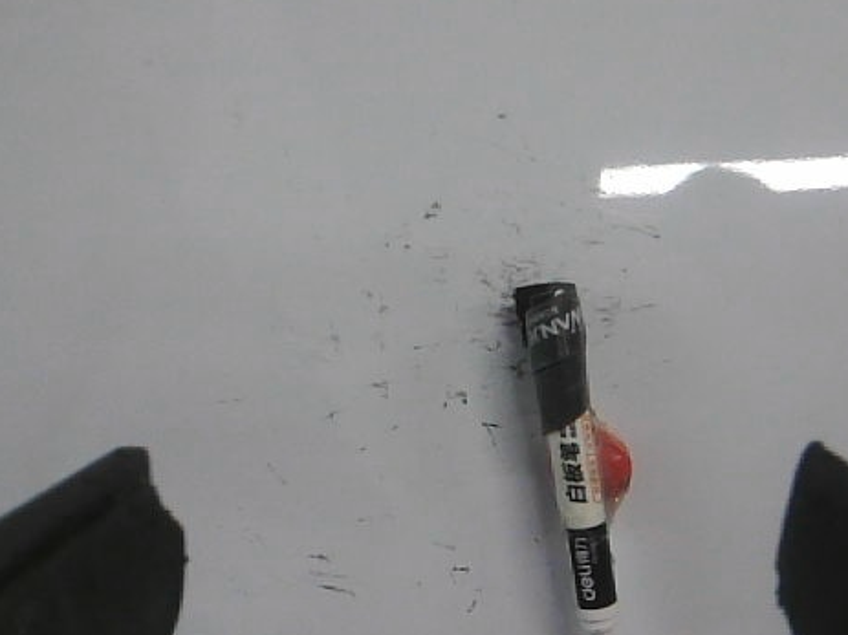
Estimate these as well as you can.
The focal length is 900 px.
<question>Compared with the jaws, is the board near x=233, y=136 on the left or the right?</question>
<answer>Left</answer>
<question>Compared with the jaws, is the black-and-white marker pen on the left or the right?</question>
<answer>Right</answer>
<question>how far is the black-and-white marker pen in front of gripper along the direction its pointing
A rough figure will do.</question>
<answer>Approx. 16 centimeters</answer>
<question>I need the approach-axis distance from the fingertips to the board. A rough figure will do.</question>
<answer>Approx. 23 centimeters</answer>
